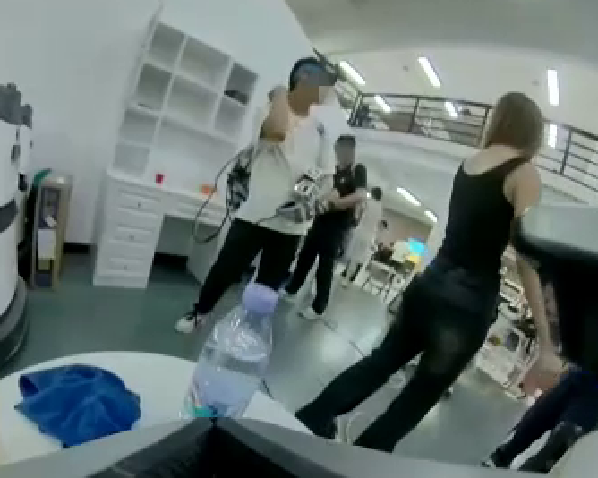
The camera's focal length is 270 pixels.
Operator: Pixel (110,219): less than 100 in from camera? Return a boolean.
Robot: true
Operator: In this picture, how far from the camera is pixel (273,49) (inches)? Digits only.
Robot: 97.8
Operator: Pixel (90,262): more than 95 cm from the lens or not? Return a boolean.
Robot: true
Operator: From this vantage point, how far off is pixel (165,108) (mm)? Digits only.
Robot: 1810
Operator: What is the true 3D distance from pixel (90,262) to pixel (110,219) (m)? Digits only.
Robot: 0.578
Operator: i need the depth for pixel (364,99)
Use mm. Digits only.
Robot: 6335
